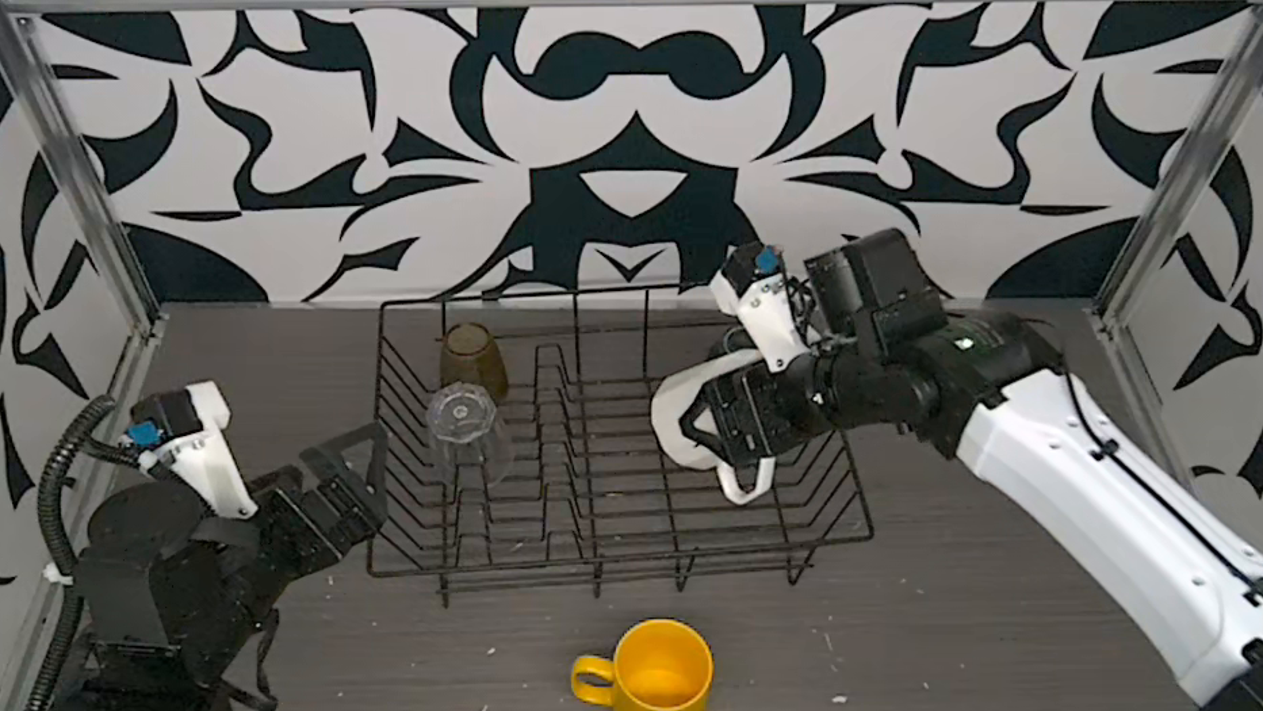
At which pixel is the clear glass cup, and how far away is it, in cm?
(464, 419), 98.5 cm
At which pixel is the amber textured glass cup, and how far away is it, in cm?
(470, 356), 105.8 cm
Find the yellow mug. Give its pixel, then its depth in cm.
(657, 679), 91.8 cm
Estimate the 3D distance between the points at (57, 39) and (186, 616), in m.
0.724
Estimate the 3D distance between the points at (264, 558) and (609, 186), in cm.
67.5
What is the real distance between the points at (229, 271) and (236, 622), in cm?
74.1
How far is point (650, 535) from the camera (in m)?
1.012
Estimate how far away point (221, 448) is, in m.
0.637
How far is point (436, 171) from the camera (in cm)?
113.6
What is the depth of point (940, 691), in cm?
92.5
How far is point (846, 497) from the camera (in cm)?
93.9
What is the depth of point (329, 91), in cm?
105.8
